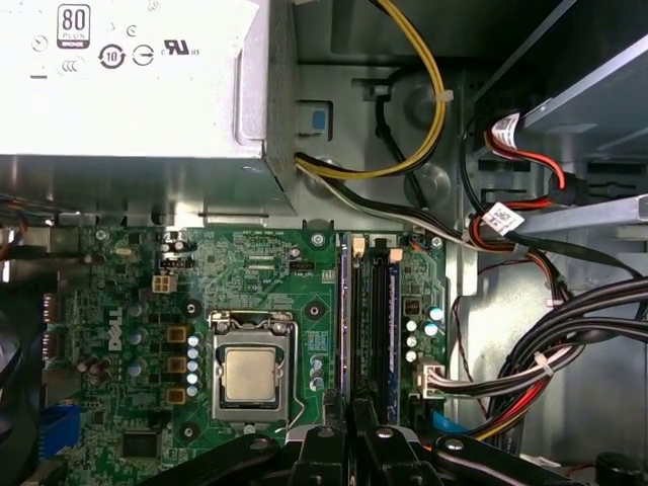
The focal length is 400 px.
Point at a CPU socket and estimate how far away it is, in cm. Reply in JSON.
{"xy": [255, 343], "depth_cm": 24.1}
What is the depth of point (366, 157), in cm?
25.9
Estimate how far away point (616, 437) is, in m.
0.264
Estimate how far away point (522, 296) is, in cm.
26.2
